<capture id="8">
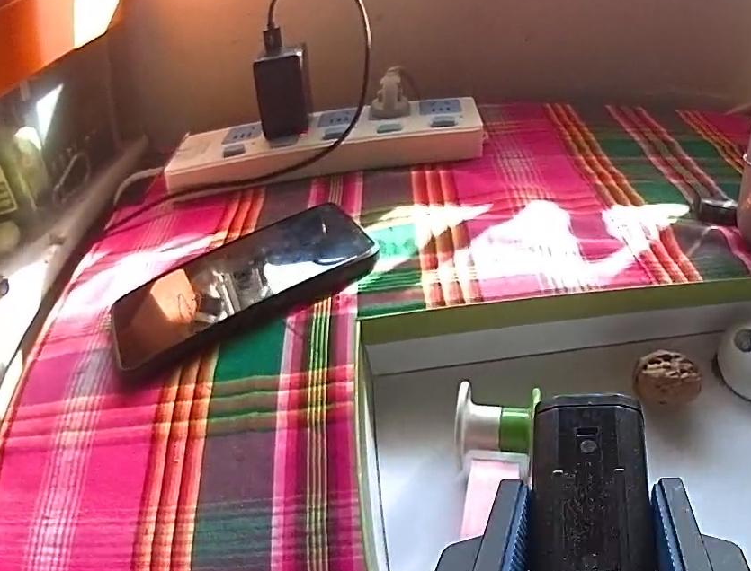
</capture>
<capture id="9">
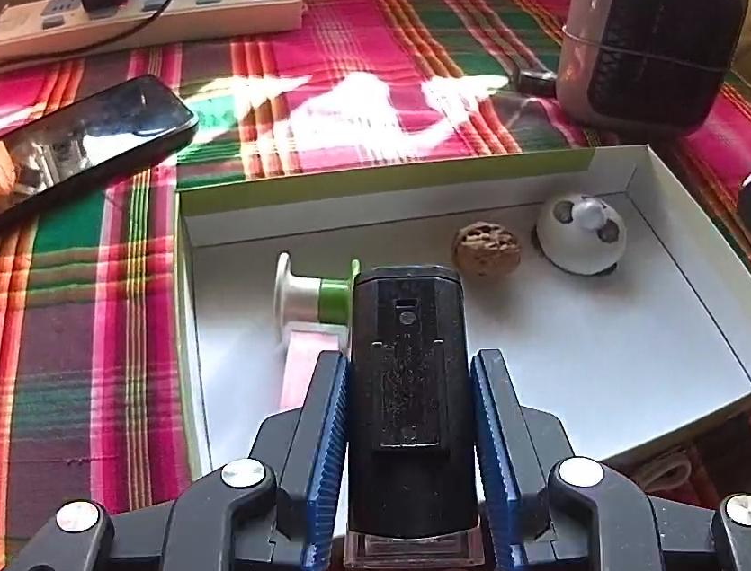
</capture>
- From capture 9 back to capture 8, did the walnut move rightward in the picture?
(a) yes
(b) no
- a
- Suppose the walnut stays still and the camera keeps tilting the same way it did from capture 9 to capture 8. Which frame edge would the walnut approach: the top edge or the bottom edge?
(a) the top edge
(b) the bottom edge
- b
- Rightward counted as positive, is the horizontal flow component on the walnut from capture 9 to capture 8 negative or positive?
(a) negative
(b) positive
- b
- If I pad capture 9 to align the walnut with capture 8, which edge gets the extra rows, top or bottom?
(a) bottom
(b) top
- b
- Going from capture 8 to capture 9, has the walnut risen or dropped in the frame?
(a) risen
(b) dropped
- a
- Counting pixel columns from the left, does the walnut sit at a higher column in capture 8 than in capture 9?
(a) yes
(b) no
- a
